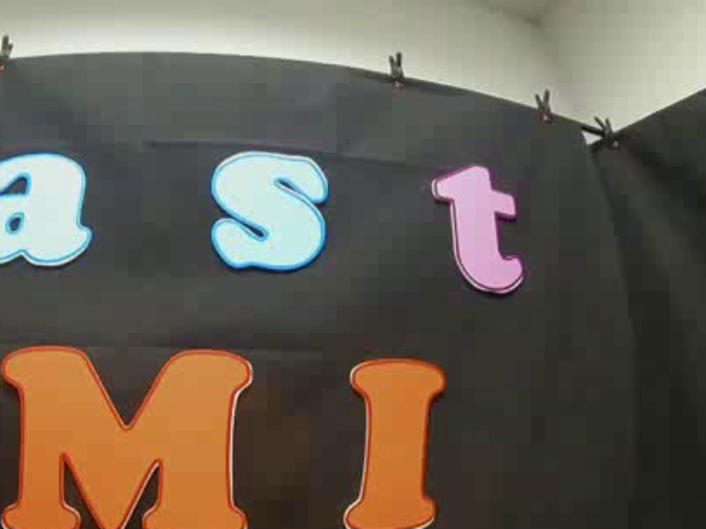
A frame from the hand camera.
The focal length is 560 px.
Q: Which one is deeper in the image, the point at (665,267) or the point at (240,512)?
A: the point at (665,267)
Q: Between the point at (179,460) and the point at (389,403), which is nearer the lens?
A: the point at (179,460)
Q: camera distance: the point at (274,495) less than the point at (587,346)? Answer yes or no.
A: yes
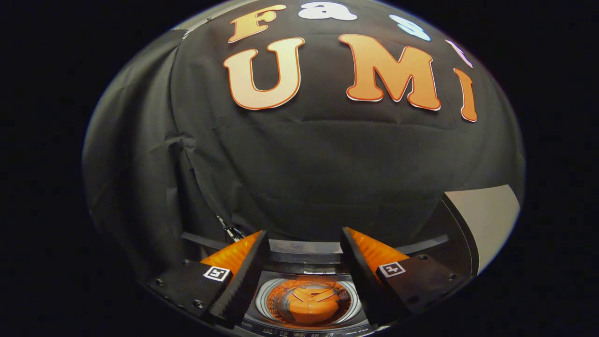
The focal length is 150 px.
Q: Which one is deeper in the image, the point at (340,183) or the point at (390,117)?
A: the point at (340,183)
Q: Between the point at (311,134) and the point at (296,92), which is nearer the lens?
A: the point at (296,92)
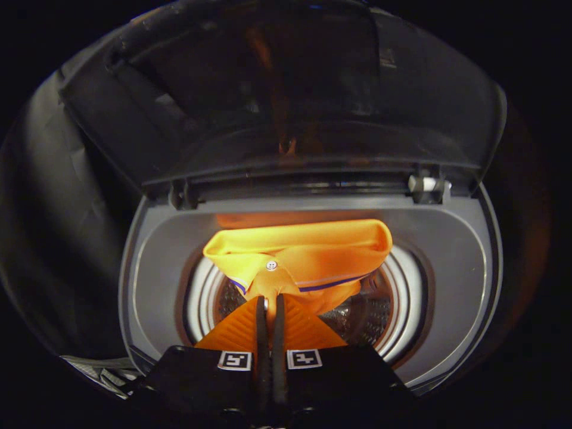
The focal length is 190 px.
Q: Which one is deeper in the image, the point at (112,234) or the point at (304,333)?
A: the point at (112,234)
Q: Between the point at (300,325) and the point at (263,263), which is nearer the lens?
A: the point at (300,325)
